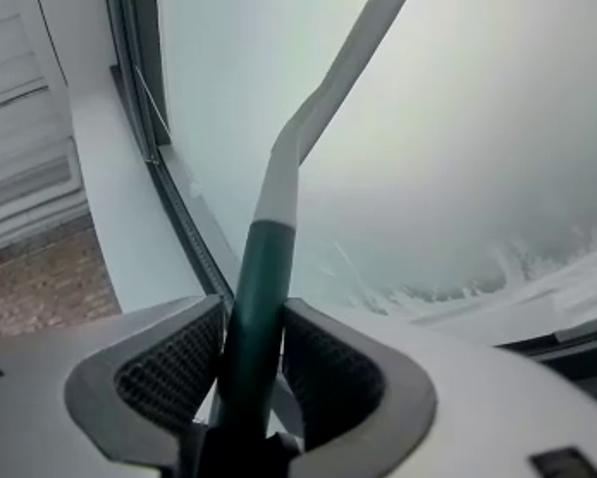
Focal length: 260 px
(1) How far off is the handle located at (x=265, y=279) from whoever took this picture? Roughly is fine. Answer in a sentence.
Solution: The handle located at (x=265, y=279) sits about 104 millimeters away.
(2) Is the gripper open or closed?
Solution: The gripper is closed around a tool's handle.
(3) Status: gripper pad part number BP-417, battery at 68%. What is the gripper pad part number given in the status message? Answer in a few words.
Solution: BP-417
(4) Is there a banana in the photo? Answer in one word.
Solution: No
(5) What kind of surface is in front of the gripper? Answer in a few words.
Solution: A wet or soapy glass pane
